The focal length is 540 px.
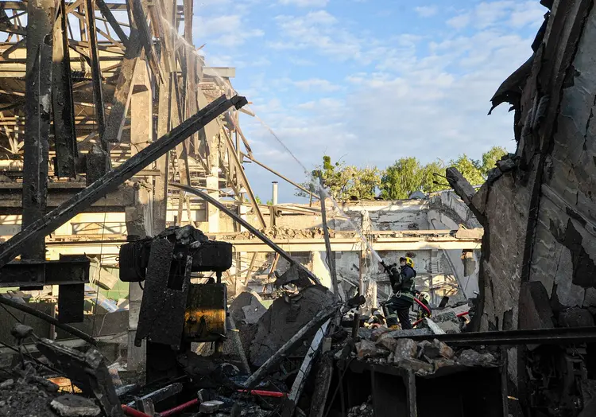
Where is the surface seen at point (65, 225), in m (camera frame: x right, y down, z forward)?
(-7.56, 0.56, 17.72)

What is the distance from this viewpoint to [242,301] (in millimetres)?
9133

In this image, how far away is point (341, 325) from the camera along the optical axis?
241 inches

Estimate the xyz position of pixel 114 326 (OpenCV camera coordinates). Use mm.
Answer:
(-4313, 2766, 12773)

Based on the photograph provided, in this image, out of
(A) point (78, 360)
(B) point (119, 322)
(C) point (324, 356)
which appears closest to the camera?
(A) point (78, 360)

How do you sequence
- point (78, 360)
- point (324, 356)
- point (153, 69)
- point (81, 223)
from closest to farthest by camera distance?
1. point (78, 360)
2. point (324, 356)
3. point (153, 69)
4. point (81, 223)

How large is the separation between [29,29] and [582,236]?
5.58m

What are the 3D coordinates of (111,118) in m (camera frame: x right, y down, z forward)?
(-2.38, -1.14, 6.97)

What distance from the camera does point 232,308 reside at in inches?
354

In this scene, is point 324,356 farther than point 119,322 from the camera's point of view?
No

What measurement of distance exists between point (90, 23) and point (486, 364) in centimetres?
561

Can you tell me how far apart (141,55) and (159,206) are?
2.96 m

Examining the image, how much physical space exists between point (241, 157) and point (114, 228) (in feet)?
15.8

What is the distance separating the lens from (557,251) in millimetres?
4672

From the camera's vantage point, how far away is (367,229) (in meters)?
15.8

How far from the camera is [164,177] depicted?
33.3 feet

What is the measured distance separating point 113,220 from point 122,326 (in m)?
6.65

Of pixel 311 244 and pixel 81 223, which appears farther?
pixel 81 223

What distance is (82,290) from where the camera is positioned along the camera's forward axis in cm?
550

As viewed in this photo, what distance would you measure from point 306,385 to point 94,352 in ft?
7.63

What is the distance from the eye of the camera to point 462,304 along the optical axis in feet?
36.8

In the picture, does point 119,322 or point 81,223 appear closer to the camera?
point 119,322

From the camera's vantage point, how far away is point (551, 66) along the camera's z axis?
4734mm
